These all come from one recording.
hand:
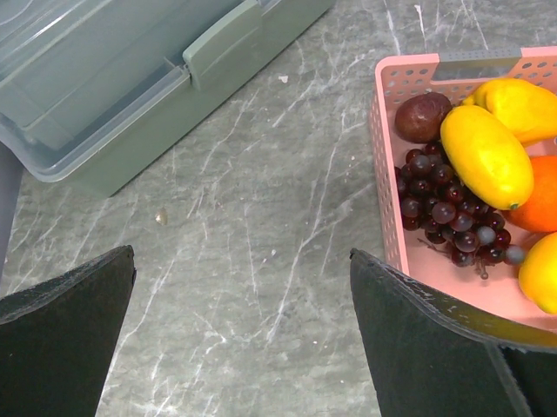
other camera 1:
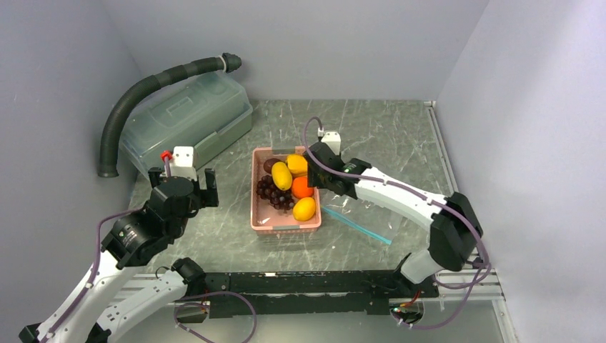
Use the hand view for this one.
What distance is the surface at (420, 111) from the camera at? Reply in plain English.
The range from the camera to the surface at (420, 111) is 401mm.
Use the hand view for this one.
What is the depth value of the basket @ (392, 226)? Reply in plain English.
The camera is separated from the basket @ (392, 226) by 352mm.
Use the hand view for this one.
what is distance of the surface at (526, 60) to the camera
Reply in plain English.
The image puts the surface at (526, 60) at a depth of 387mm.
